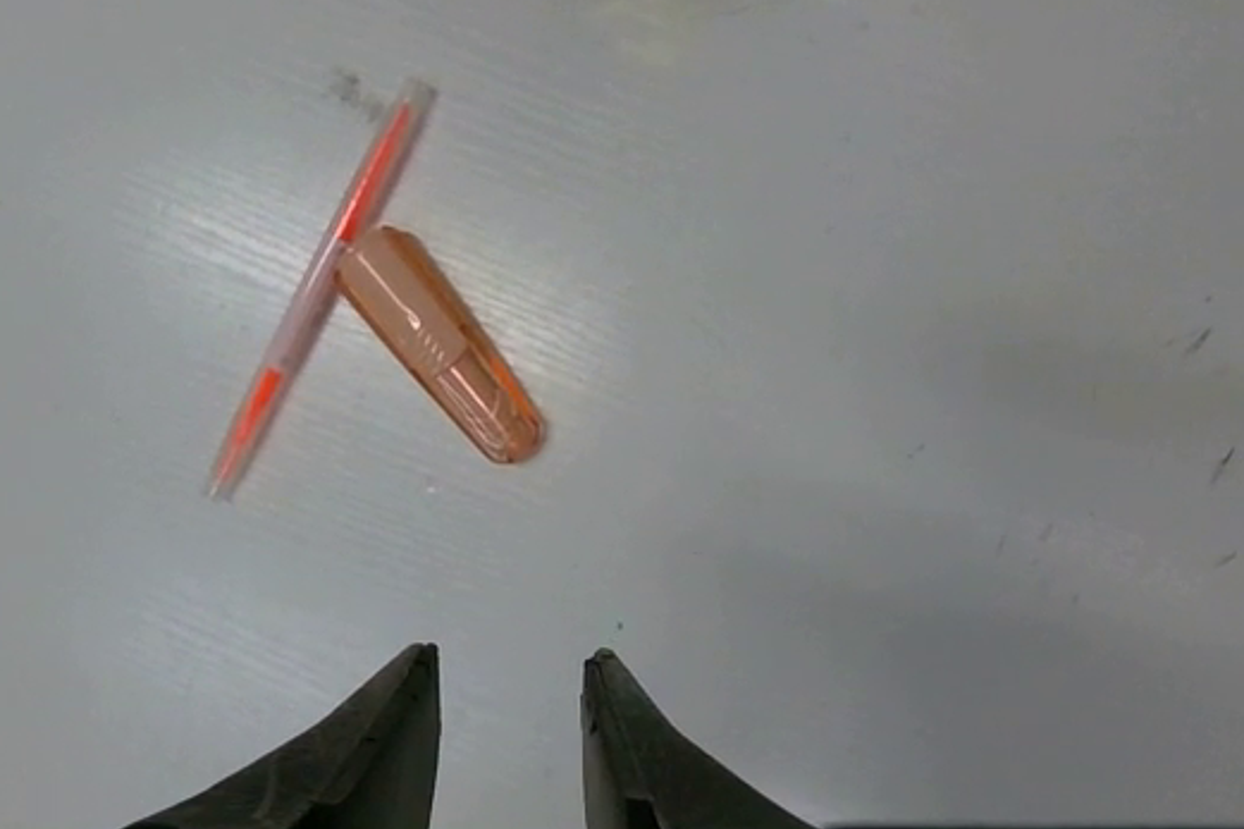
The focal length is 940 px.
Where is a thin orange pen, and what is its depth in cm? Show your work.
Location: (371, 185)
Opposite edges: (213, 496), (422, 85)
Size in pixels = √((422 - 213)² + (496 - 85)²) = 461 px
Actual size ≈ 15.3 cm
Distance from the camera = focal length · actual size / size in pixels = 940 · 15.3 / 461 = 31.2 cm
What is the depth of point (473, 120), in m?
0.292
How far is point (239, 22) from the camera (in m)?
0.299
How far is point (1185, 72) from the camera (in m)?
0.258
